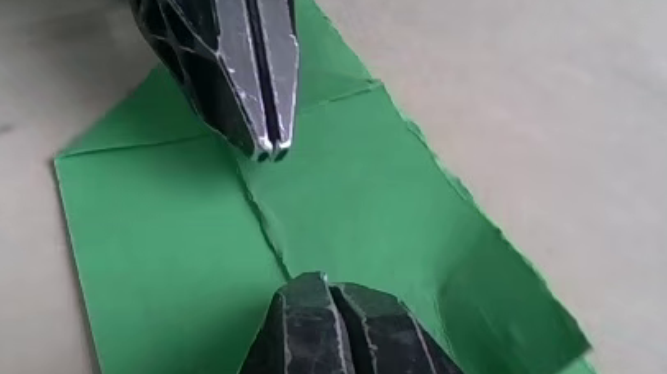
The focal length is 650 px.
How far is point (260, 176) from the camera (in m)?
0.134
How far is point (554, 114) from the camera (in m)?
0.162
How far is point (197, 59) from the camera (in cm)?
12.3
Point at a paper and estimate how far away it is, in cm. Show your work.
Pixel: (188, 233)
Opposite edges: (90, 324), (459, 184)
Apparent span = sqrt((459 - 90)^2 + (324 - 184)^2) = 395 px
Actual span: about 7.8 cm
Depth = focal length * actual span / apparent span = 650 * 7.8 / 395 = 12.8 cm
